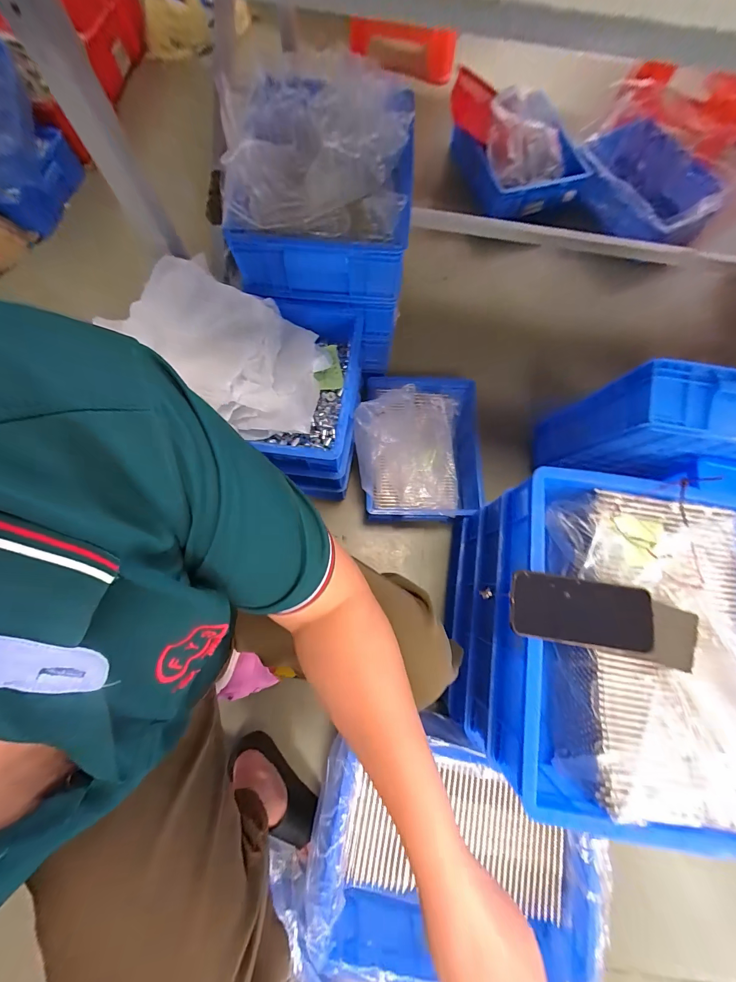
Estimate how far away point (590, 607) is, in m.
0.410
